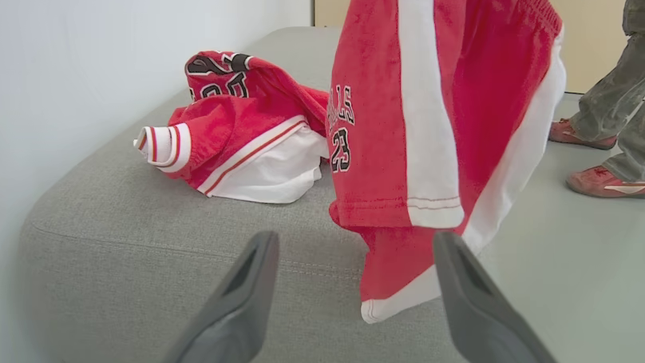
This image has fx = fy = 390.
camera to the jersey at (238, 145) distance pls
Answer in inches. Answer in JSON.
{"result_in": 15.6}

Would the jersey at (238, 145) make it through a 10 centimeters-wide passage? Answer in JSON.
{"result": false}

